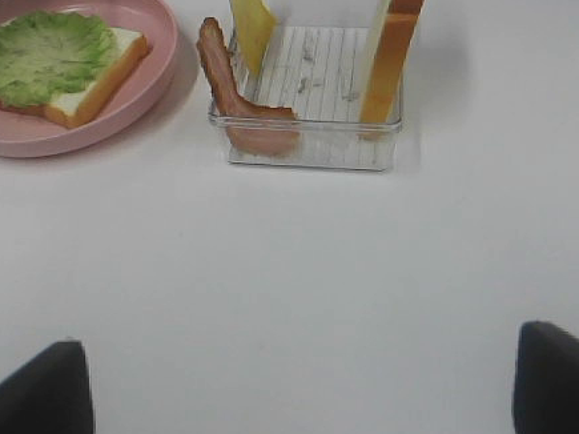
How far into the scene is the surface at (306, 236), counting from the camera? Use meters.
The surface at (306, 236) sits about 0.443 meters away.
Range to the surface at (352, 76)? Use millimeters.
The camera is 545 millimeters from the surface at (352, 76).
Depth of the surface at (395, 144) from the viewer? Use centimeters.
The surface at (395, 144) sits about 49.2 centimeters away.
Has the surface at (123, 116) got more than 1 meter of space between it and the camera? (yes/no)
No
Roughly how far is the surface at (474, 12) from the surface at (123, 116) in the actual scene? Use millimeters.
Looks like 321 millimeters.
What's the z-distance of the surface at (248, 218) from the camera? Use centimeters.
The depth is 45.6 centimeters.
